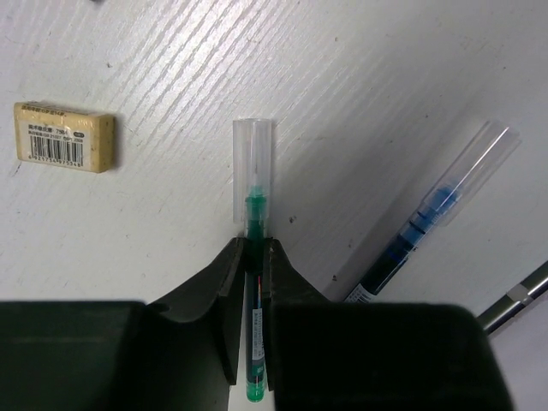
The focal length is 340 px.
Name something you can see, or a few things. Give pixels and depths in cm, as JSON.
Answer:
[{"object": "eraser", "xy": [64, 138], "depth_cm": 12.5}, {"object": "white table", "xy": [385, 69], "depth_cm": 12.5}]

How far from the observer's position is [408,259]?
5.92 inches

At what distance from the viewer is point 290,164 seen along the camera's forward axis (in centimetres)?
13.8

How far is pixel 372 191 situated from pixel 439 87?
4.6cm

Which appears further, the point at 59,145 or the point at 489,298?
the point at 489,298

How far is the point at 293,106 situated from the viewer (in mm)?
131

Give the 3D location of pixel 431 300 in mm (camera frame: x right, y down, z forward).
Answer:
(78, 43, 157)

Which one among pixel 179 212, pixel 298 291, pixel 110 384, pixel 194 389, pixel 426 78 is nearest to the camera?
pixel 110 384

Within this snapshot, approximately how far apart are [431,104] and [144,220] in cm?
12.8

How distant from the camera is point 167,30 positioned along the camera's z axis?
0.405 feet

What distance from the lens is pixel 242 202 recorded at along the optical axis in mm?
145

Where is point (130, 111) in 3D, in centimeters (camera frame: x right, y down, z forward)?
(-5.5, -3.9, 13.4)

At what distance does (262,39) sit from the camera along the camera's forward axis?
0.404 ft

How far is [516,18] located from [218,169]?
0.122 metres

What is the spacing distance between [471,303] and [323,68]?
0.417 ft

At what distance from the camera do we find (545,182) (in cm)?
13.7

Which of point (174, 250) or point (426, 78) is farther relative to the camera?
point (174, 250)

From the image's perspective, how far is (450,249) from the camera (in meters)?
0.148
